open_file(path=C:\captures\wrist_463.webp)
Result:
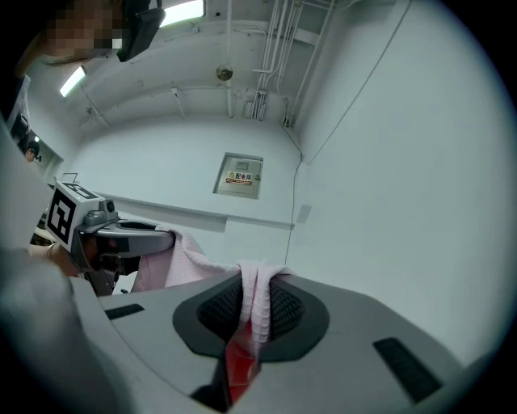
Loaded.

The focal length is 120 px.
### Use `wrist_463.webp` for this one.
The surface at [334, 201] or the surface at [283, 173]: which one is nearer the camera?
The surface at [334, 201].

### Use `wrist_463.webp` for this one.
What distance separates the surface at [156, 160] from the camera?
1.28 meters.

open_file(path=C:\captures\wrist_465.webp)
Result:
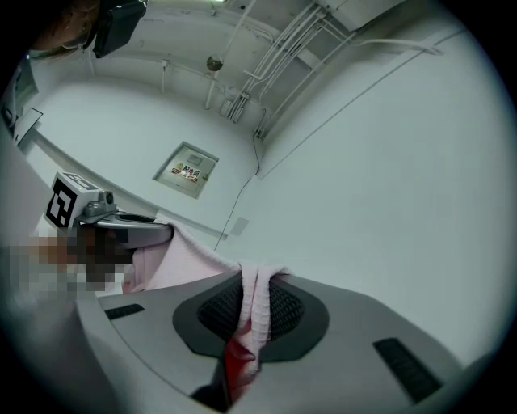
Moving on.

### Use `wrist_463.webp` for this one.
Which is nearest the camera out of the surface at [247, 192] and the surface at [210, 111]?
The surface at [247, 192].

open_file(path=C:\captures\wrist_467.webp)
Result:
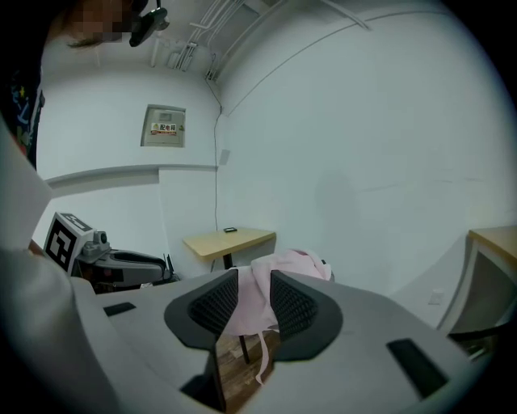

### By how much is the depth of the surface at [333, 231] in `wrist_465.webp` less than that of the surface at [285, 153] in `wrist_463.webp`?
1.10 meters.

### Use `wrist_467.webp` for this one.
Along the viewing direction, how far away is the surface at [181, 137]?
1.13 meters.

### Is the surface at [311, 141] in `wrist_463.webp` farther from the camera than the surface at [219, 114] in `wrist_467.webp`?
No.

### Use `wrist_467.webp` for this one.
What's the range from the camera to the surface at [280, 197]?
0.90 meters.

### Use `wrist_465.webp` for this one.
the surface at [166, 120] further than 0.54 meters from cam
Yes.

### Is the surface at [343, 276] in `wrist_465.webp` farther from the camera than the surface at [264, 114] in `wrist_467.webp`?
No.

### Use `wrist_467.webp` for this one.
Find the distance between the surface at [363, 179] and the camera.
0.49 meters.

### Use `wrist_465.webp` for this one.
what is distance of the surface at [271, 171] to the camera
1.09 meters.

